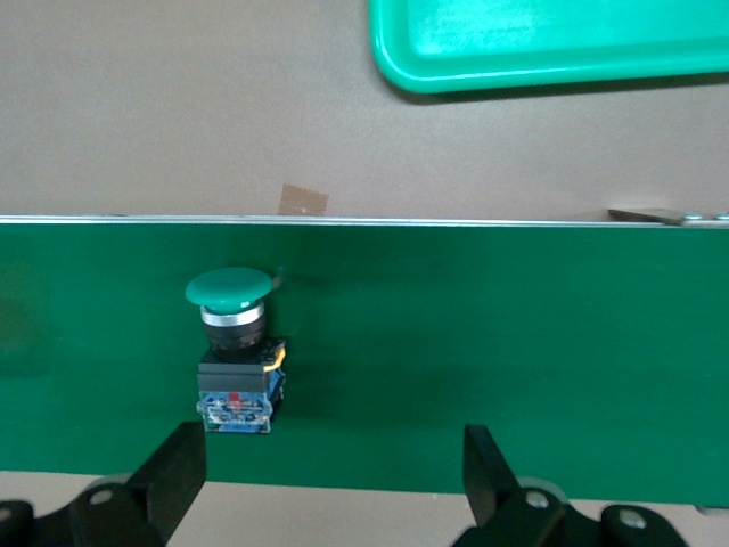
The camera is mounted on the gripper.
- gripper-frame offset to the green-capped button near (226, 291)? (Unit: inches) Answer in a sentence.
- Shift 2.1 in to the left, 1.9 in up and 1.7 in forward.
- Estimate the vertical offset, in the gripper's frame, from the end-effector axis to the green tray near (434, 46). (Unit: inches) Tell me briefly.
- Move the gripper 7.1 in up.
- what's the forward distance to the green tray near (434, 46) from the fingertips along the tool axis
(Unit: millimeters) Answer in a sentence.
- Along the tool axis, the green tray near (434, 46) sits beyond the tool tip by 110 mm.
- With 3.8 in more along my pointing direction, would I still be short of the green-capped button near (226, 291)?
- no
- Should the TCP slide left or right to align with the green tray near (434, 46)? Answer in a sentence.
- The lateral correction needed for the green tray near (434, 46) is to the right.
